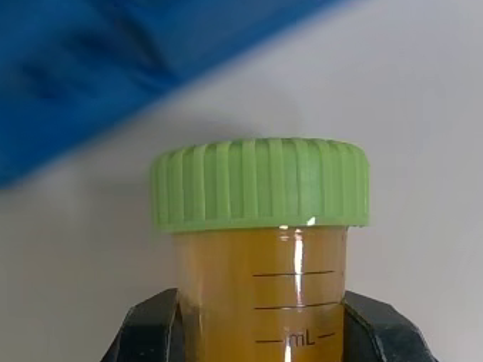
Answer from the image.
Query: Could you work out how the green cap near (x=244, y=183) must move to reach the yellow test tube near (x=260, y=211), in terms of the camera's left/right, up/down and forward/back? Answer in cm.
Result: right by 0.2cm / down by 0.4cm / forward by 0.0cm
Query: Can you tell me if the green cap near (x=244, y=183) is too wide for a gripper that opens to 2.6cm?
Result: no
